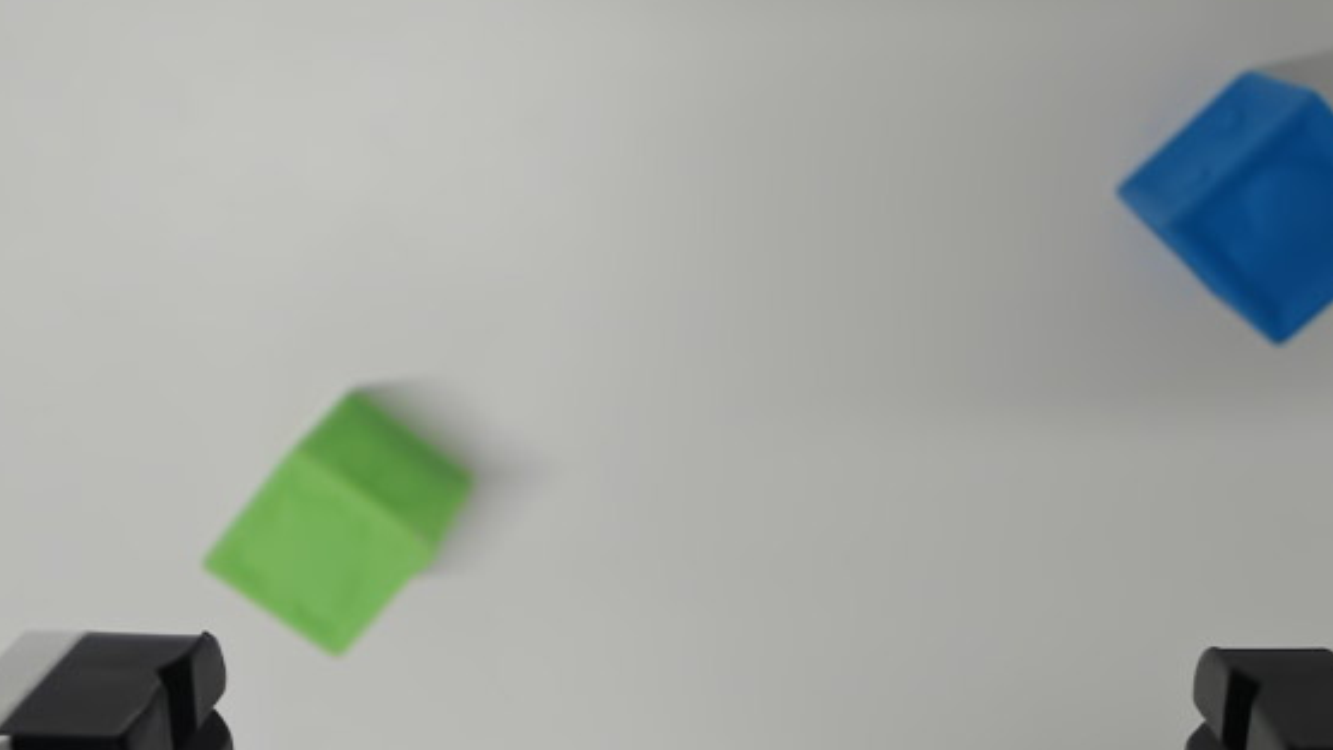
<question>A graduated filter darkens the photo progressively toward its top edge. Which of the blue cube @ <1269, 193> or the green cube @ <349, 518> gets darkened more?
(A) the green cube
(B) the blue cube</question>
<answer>B</answer>
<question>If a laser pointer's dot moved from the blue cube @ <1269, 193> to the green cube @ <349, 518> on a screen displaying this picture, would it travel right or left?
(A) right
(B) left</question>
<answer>B</answer>
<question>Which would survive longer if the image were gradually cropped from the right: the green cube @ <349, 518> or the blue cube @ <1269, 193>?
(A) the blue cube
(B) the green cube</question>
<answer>B</answer>
